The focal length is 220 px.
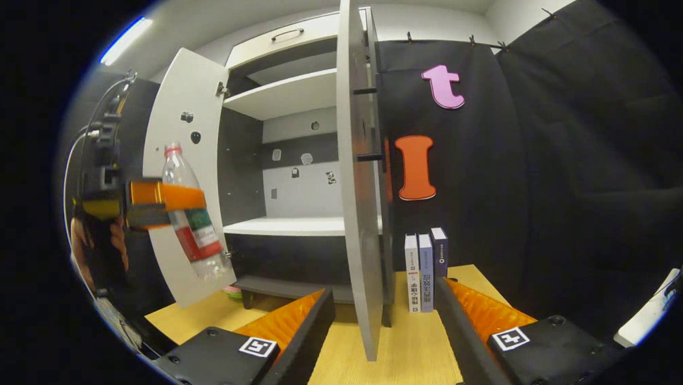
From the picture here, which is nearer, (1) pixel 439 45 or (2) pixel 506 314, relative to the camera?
(2) pixel 506 314

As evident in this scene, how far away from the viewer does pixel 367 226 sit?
0.32 meters

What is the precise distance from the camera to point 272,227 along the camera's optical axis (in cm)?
59.3

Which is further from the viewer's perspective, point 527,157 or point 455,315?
point 527,157

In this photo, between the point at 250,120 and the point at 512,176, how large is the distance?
1.14 meters

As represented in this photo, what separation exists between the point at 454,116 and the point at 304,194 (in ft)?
2.42

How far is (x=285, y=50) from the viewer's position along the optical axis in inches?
21.24

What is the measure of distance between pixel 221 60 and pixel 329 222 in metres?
0.78

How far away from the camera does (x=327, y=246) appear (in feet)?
2.74

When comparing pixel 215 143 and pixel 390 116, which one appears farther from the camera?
pixel 390 116

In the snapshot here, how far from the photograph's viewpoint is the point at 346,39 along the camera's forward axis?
0.765ft

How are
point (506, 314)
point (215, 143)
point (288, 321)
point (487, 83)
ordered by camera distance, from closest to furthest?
point (506, 314), point (288, 321), point (215, 143), point (487, 83)

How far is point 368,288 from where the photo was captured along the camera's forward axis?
271 millimetres

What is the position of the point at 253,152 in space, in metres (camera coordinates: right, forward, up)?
(-0.352, 0.793, 0.175)

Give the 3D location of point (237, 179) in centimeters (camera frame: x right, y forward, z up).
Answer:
(-37.1, 70.6, 5.0)

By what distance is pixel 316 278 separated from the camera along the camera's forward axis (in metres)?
0.68

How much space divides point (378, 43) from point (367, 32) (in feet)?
2.01

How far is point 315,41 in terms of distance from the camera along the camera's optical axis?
0.51m

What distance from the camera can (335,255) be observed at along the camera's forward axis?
2.721 ft

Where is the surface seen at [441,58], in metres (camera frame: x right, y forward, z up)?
(0.467, 0.813, 0.780)

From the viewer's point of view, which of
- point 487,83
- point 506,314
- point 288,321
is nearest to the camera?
point 506,314

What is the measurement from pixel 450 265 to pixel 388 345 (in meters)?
0.58

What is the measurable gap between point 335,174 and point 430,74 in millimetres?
700
